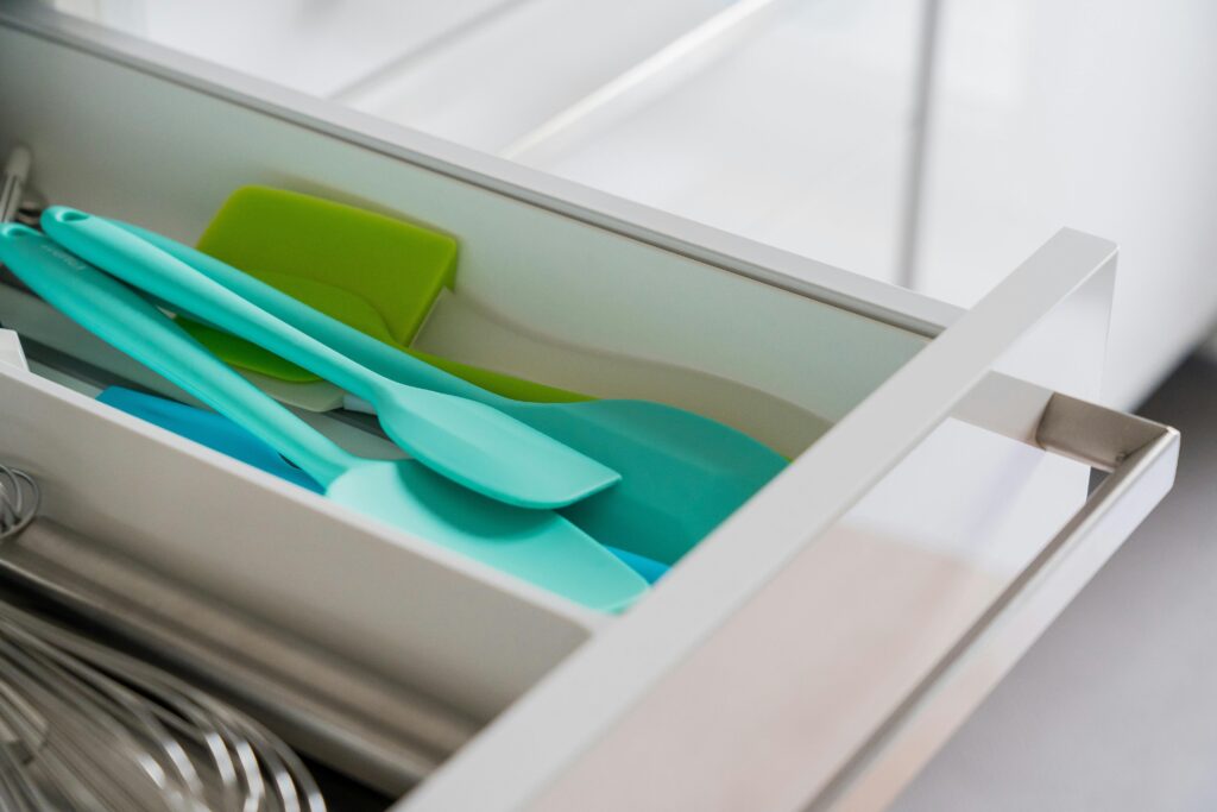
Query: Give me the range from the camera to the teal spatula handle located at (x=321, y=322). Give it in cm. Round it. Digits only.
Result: 82
